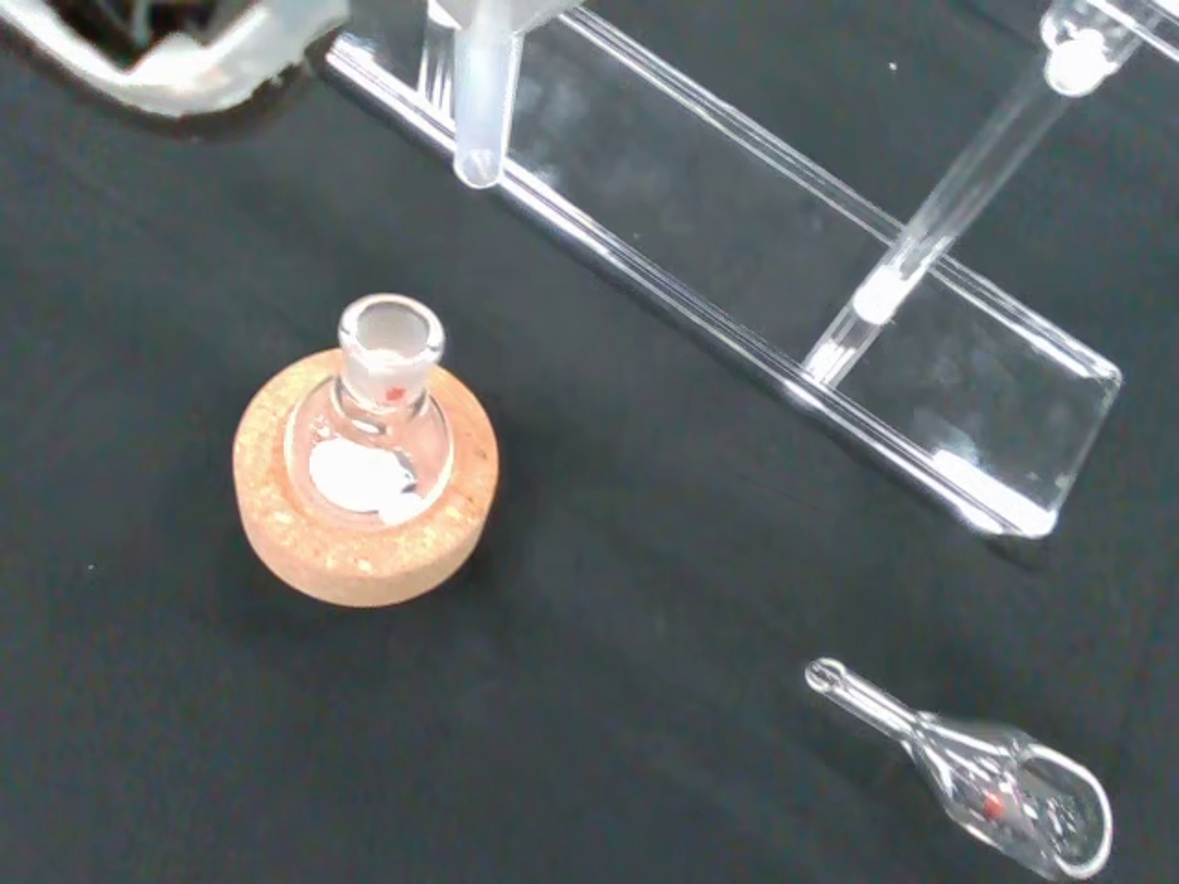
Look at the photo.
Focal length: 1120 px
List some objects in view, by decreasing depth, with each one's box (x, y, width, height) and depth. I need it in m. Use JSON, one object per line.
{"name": "clear acrylic rack", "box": [326, 0, 796, 538], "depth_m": 0.447}
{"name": "glass funnel adapter", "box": [805, 659, 308, 221], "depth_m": 0.363}
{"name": "glass funnel adapter", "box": [284, 295, 169, 235], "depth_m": 0.339}
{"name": "translucent plastic tube", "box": [805, 0, 335, 387], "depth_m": 0.301}

